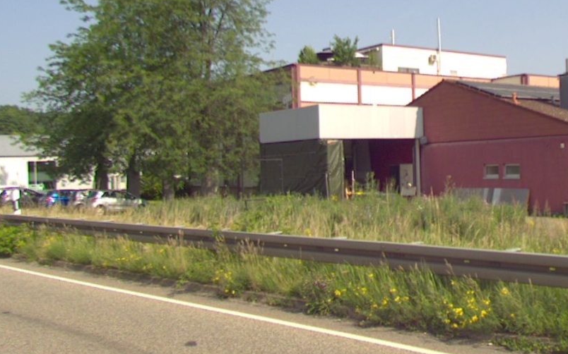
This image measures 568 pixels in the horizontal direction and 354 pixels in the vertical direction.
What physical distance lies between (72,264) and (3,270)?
5.16 feet

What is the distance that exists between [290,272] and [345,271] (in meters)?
0.92

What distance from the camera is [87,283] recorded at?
1205 cm

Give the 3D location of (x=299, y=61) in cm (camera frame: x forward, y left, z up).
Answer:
(5996, -139, 945)

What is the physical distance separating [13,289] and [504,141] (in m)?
23.1

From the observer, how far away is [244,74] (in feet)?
144

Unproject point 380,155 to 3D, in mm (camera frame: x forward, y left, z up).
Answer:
(37919, -5268, 1125)

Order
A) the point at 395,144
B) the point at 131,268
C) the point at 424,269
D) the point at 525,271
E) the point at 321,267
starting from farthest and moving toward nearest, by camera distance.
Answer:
the point at 395,144, the point at 131,268, the point at 321,267, the point at 424,269, the point at 525,271

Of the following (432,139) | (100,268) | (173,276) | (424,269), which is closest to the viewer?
(424,269)

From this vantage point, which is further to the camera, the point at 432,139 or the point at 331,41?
the point at 331,41

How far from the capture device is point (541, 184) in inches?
1105

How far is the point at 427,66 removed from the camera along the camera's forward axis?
60.3 m

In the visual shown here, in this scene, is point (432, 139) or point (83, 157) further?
point (83, 157)

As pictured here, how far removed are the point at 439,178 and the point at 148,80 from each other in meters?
18.1

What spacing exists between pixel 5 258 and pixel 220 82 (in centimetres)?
2478

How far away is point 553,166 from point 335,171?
378 inches

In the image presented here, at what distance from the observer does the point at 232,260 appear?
1050 cm

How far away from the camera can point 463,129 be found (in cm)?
3204

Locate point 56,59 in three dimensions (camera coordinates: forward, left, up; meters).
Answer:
(59.03, 17.40, 8.99)

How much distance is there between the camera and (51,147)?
53689mm

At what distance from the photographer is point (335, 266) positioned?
28.8ft

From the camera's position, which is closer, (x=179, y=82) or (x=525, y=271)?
(x=525, y=271)

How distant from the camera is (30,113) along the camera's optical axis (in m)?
57.1
